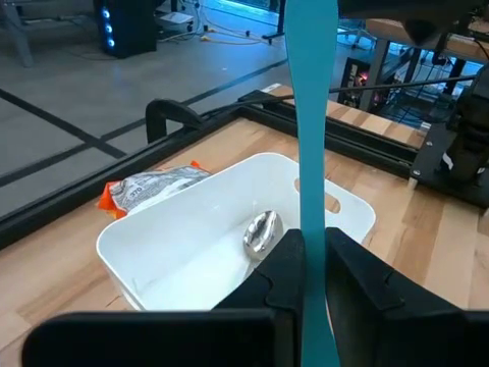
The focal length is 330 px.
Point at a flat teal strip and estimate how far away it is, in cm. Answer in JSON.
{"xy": [313, 220], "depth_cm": 10.0}
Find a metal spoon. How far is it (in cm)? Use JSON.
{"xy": [260, 233], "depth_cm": 33.8}
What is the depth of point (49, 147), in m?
1.88
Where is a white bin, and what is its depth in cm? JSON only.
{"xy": [152, 254], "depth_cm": 28.6}
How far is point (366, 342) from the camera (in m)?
0.07
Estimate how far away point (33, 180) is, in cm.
162.7
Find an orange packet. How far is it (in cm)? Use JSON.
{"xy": [147, 188], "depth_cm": 32.9}
